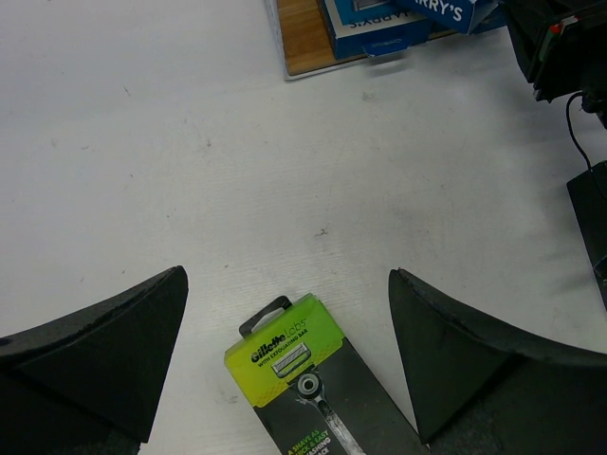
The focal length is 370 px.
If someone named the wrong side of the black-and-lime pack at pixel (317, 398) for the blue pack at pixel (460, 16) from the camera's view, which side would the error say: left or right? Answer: Left.
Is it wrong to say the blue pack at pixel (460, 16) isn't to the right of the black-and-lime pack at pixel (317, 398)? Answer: Yes.
